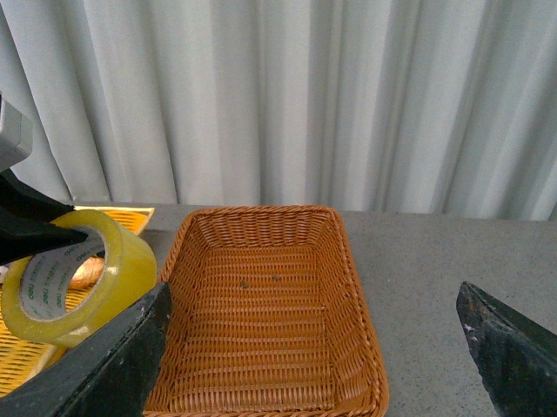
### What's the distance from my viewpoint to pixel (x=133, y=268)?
Close to 10.5 in.

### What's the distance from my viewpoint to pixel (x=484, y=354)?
Close to 3.3 in.

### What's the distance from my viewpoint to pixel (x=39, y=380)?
Close to 2.4 in.

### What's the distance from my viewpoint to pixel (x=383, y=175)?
Close to 27.0 in.

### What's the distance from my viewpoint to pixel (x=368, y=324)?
Close to 13.9 in.

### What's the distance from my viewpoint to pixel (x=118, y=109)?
Close to 23.4 in.

